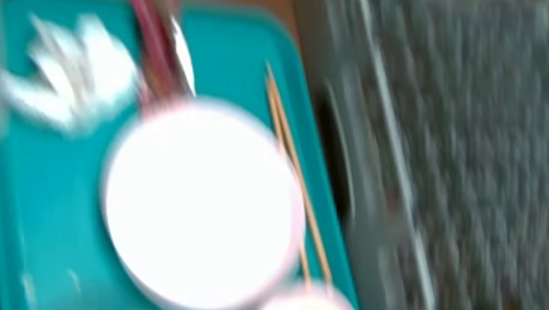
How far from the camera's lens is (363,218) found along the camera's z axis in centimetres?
49.2

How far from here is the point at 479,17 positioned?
27.59 inches

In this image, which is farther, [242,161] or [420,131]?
[420,131]

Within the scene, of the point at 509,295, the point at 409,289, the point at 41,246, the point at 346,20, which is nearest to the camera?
the point at 41,246

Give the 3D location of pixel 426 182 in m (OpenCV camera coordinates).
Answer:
(0.183, 0.033, 0.575)

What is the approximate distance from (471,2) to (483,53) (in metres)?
0.075

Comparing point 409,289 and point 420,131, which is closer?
point 409,289

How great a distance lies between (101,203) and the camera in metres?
0.401

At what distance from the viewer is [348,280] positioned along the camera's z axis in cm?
48.9

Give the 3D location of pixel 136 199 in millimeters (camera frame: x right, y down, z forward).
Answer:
(-114, 37, 416)

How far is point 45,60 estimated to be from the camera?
38.7 cm

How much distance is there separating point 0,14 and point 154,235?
0.697ft

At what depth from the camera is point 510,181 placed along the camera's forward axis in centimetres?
65.6

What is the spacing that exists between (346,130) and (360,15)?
11.7cm

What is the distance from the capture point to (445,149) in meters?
0.610

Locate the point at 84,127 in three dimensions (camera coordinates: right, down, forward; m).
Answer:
(-0.154, -0.022, 0.416)

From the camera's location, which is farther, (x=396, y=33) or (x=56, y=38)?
(x=396, y=33)

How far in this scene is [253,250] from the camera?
45.4cm

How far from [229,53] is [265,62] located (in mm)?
42

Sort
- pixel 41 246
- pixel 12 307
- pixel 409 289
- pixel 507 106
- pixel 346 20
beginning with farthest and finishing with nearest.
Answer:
1. pixel 507 106
2. pixel 346 20
3. pixel 409 289
4. pixel 41 246
5. pixel 12 307

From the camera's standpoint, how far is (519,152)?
26.91 inches

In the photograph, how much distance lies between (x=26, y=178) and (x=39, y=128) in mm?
41

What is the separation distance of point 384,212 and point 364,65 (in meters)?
0.150
